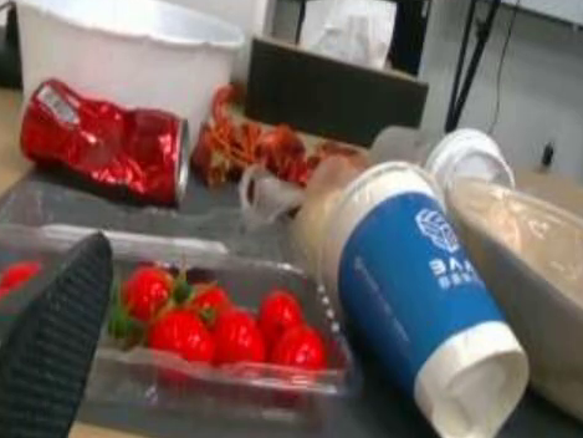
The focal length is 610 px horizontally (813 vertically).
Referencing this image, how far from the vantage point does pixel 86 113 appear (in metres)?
0.481

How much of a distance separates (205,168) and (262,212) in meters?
0.124

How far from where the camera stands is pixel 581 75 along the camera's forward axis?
288.9 cm

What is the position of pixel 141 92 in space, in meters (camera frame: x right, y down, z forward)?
(-0.123, -0.078, 0.504)

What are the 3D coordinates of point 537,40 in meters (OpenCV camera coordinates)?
(1.188, -0.639, 2.850)

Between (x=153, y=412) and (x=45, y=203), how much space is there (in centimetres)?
18.1

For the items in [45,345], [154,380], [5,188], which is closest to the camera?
[45,345]

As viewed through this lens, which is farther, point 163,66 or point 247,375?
point 163,66

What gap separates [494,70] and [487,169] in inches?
102.53

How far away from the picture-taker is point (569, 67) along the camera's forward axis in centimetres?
288.2

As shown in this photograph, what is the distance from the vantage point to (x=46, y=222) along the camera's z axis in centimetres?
40.2

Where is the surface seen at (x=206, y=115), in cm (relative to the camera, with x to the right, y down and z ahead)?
(-7.5, -7.0, 55.0)

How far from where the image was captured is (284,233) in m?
0.430

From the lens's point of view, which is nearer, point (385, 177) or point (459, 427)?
point (459, 427)

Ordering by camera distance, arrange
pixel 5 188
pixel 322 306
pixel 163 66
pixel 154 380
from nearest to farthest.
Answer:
pixel 154 380
pixel 322 306
pixel 5 188
pixel 163 66

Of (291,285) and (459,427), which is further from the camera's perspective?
(291,285)

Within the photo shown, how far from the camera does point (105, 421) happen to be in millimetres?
273

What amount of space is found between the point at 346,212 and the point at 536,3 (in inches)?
96.50

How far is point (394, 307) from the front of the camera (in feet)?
1.021

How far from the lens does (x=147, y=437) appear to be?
0.890 feet

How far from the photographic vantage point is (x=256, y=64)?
0.725m

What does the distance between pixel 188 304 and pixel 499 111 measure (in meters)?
2.882

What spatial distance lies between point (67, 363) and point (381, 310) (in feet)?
0.777
